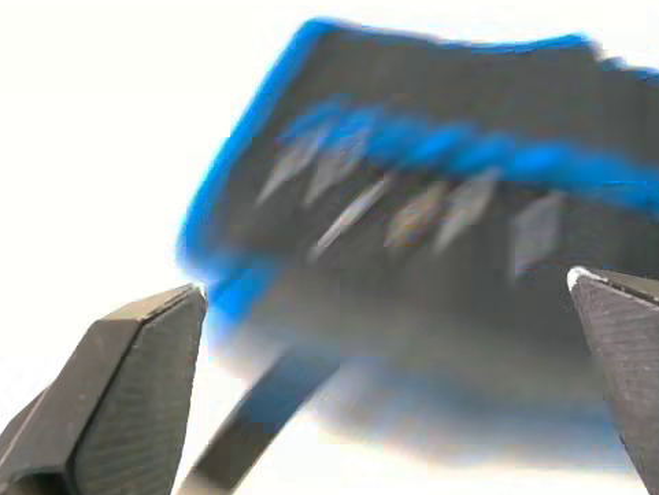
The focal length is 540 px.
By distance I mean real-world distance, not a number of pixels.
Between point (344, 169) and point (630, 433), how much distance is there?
127 millimetres

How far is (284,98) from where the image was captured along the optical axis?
8.22 inches

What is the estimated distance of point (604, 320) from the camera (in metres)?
0.09

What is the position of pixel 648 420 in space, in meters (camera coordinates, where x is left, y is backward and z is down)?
(-0.049, -0.081, 0.026)

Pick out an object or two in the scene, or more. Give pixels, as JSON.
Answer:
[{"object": "thin strap", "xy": [244, 431]}]

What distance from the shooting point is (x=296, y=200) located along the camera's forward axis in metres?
0.18

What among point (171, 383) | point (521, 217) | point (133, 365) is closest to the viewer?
point (133, 365)

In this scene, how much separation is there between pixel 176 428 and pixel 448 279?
10.1 centimetres

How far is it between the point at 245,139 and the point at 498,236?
0.10m

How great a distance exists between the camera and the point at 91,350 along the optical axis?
0.237ft

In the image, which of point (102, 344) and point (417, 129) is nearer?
point (102, 344)

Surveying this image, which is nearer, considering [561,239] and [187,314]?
[187,314]

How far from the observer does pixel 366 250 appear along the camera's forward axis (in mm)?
173

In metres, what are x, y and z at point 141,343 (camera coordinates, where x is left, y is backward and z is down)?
(0.026, -0.076, 0.013)

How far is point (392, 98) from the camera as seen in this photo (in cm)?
20.7

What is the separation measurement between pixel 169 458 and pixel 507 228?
0.13 meters

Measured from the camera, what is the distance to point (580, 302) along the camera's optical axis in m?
0.11

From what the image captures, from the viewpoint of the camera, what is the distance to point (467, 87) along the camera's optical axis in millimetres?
210
